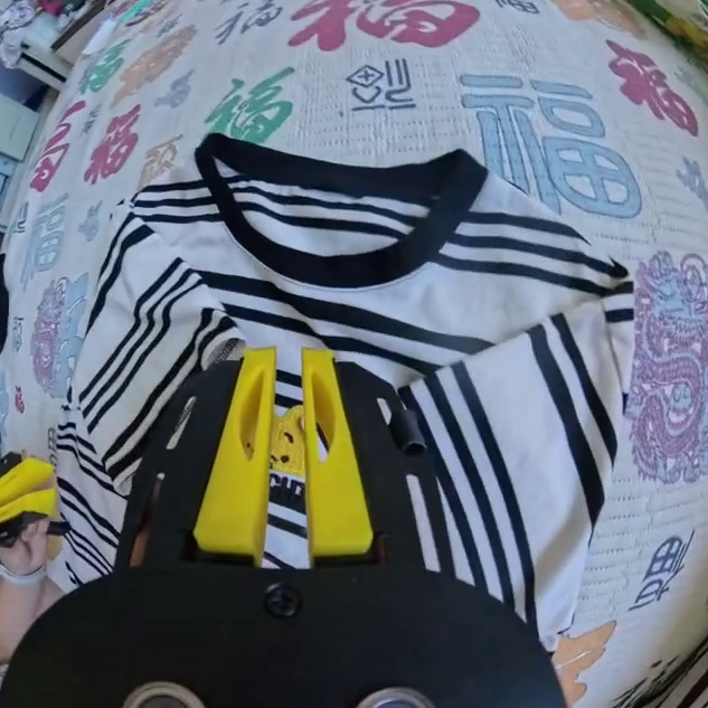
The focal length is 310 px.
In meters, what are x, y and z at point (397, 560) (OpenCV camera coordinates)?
(0.011, 0.042, 0.057)

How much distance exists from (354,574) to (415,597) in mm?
12

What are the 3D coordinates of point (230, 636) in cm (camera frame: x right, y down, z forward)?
(-1.7, 4.5, 3.5)

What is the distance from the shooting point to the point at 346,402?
0.312 ft

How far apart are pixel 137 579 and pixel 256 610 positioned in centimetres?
2.3

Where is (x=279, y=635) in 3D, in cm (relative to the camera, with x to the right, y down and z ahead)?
(-0.9, 4.5, 3.7)

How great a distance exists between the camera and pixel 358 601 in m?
0.044

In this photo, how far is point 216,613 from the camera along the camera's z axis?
3.8cm

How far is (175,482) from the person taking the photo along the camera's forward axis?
0.207ft

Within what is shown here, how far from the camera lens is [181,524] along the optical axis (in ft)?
0.181

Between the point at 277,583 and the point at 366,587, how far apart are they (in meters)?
0.015

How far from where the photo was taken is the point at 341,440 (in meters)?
0.083

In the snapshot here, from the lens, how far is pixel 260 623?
3.8cm

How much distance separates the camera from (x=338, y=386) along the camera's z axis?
0.330ft

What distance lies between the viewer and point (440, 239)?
0.176 metres
